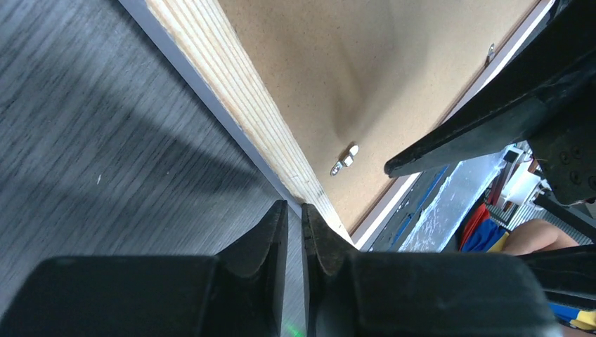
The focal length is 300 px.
The distance from the camera to the point at (x=337, y=47) is 12.8 centimetres.
From the viewpoint of this photo, the point at (x=270, y=249) is 8.6 centimetres away.
The range from the camera to the point at (x=388, y=107) is 18.3 centimetres.
From the viewpoint of this photo, the point at (x=17, y=255) is 8.7 centimetres away.
